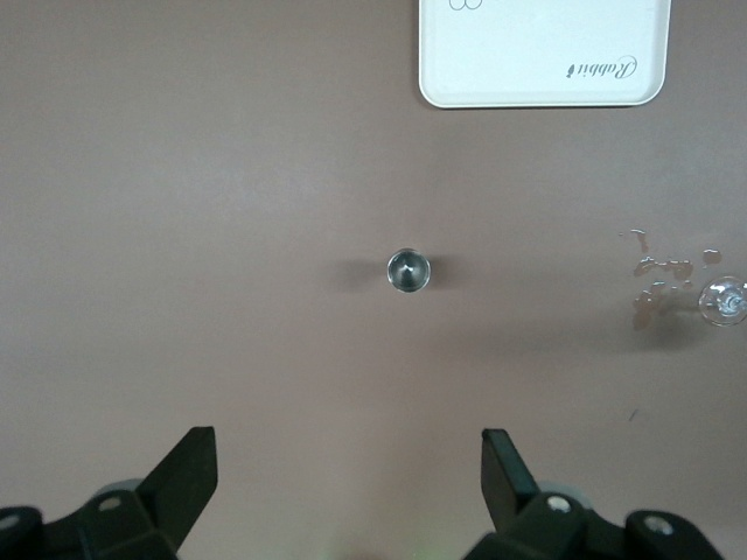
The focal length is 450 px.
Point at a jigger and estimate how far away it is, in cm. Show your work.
Position in the image: (409, 270)
Endpoints: (409, 249), (409, 292)
Apparent span = 292 − 249 = 43 px
Real span ≈ 5.8 cm
Depth = focal length × real span ÷ apparent span = 450 × 5.8 ÷ 43 = 60.7 cm
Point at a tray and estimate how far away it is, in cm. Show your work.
Position in the image: (544, 53)
Endpoints: (419, 54), (667, 54)
Apparent span = 667 − 419 = 248 px
Real span ≈ 31.1 cm
Depth = focal length × real span ÷ apparent span = 450 × 31.1 ÷ 248 = 56.4 cm
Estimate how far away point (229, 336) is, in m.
0.640
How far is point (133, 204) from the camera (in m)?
0.617
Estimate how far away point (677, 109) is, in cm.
57.5
